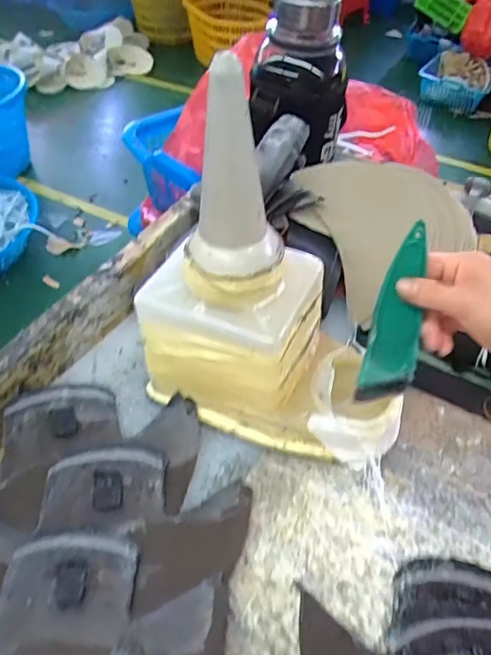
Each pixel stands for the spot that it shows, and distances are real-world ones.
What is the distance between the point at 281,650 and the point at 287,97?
1.585 ft

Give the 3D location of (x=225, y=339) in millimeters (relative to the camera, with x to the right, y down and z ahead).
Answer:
(-14, 8, 362)

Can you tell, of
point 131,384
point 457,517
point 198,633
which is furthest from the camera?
point 131,384

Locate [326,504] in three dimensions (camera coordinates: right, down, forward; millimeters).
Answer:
(60, 132, 389)

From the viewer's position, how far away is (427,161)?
3.478 feet

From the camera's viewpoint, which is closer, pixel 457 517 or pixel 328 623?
pixel 328 623

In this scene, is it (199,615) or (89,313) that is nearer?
(199,615)

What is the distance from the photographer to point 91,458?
408 mm

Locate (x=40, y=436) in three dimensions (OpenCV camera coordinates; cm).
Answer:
(-16.6, 8.8, 42.4)

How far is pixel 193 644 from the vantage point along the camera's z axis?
0.316m

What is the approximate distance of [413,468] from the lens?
418 millimetres

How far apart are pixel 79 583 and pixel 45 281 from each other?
5.056 ft

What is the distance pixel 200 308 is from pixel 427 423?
0.223 meters

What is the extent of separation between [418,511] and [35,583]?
0.276m

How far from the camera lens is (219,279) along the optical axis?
0.346 metres

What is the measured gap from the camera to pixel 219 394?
411 mm

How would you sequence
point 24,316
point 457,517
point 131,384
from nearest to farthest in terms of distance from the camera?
point 457,517
point 131,384
point 24,316

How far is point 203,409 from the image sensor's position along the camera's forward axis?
0.434 m

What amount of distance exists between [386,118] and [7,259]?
127.8 cm

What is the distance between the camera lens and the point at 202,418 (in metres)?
0.436

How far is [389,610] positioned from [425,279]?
22.7 cm

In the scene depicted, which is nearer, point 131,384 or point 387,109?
point 131,384

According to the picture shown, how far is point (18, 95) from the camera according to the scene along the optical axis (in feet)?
7.001
